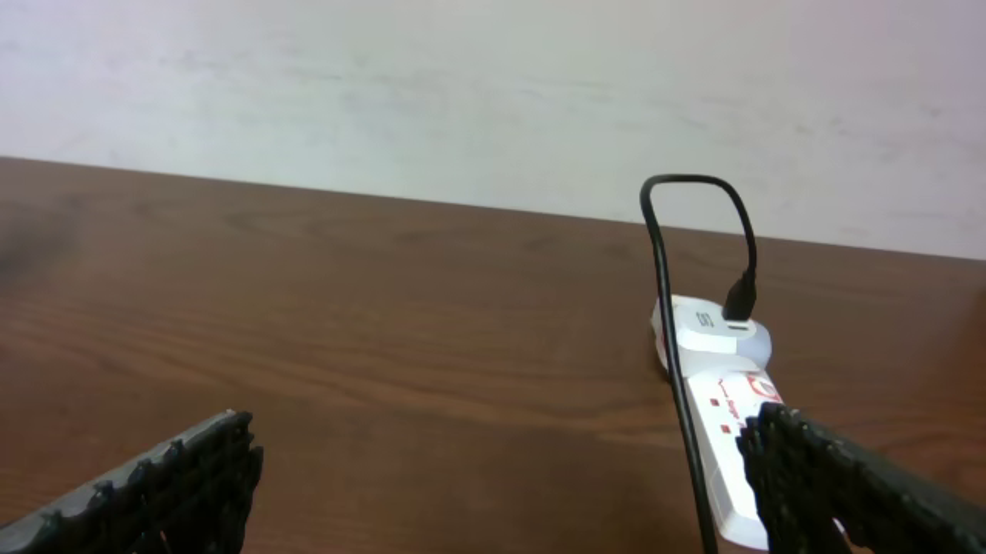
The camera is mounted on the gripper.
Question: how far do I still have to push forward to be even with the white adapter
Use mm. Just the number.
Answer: 201

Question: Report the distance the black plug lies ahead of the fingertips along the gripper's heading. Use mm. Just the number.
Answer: 225

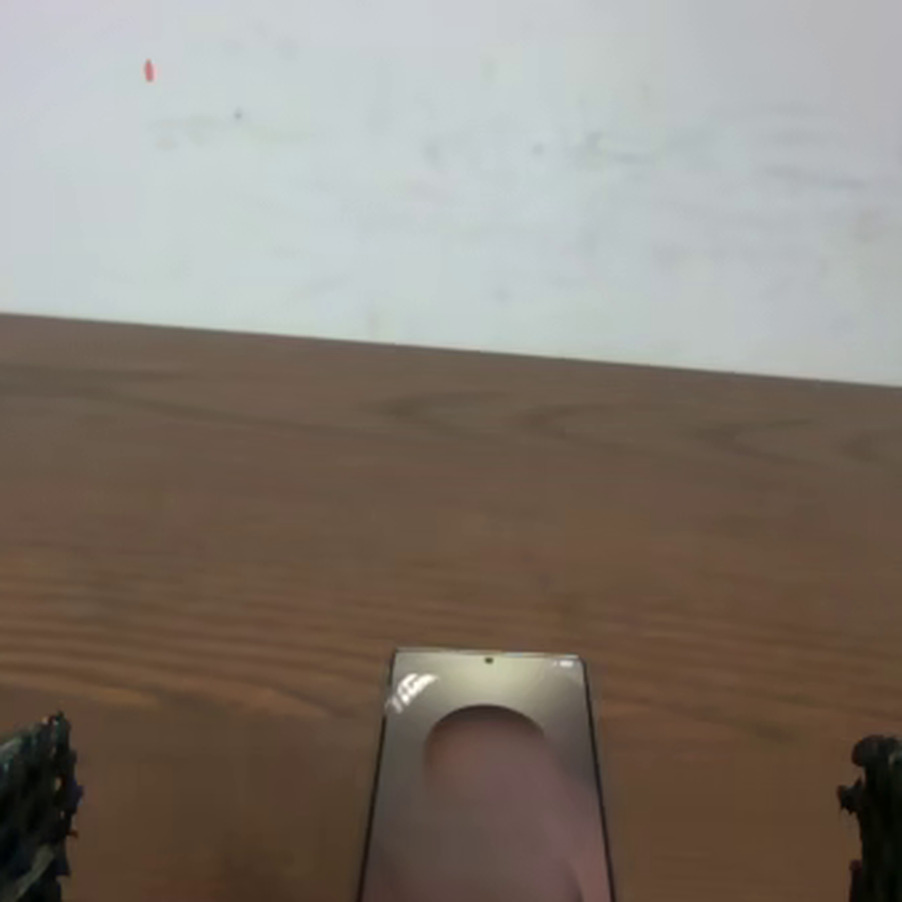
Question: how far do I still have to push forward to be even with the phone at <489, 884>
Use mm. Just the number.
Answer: 110

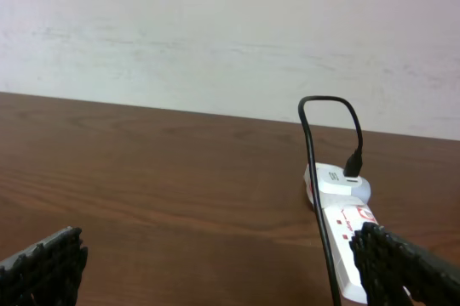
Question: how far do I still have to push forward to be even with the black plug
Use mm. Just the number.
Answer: 223

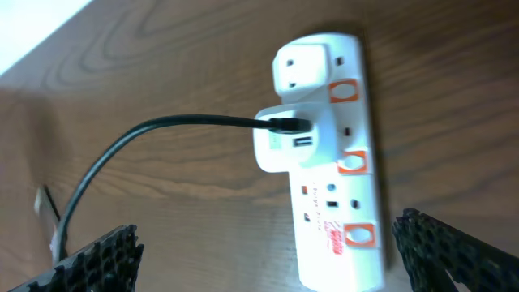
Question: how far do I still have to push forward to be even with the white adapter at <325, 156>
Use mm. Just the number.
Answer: 88

